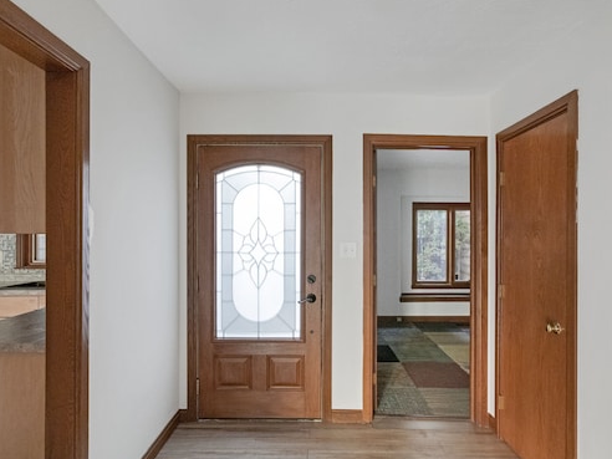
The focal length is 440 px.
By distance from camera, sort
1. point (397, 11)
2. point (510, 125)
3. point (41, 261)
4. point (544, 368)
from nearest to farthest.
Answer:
point (397, 11), point (544, 368), point (510, 125), point (41, 261)

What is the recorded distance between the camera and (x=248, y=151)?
3330 millimetres

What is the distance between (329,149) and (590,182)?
175 cm

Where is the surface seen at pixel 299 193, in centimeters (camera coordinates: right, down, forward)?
(-5, -27, 333)

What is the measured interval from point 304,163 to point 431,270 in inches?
182

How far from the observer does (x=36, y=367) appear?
6.27 feet

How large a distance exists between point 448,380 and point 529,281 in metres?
1.98

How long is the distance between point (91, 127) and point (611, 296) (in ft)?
7.96

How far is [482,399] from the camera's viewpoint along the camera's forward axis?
10.6 feet

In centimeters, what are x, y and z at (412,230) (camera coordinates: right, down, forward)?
(176, 2, 719)

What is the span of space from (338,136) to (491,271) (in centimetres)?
152

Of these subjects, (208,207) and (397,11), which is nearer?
(397,11)

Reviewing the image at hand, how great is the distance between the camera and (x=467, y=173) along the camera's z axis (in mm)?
7098

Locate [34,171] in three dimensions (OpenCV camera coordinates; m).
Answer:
(-1.16, -0.25, 1.90)

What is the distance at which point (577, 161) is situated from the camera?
2.16 meters

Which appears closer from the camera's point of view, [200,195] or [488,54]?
[488,54]

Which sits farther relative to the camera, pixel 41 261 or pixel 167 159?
pixel 41 261

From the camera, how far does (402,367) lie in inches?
184

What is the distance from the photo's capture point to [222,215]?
3.35 metres

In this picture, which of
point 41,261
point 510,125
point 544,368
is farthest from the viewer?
point 41,261

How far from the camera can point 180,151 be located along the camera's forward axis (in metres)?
3.32

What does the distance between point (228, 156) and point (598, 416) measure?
2.76 metres

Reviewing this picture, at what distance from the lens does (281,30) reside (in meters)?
2.28
